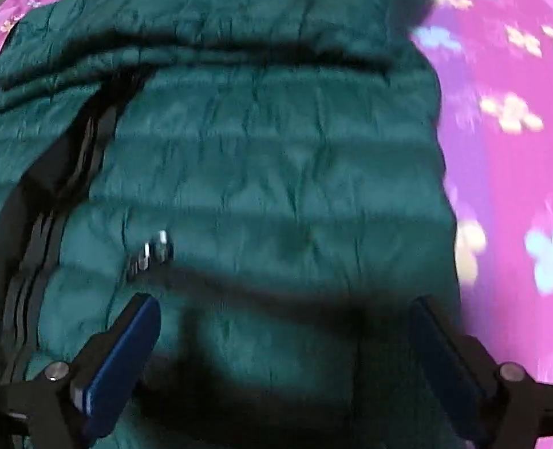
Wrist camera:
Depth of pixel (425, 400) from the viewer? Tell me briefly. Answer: Somewhere near 10.8 centimetres.
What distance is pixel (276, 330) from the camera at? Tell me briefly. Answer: Somewhere near 13.2 centimetres.
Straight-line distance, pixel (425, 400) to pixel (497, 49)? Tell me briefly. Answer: Around 26.5 centimetres, point to point.
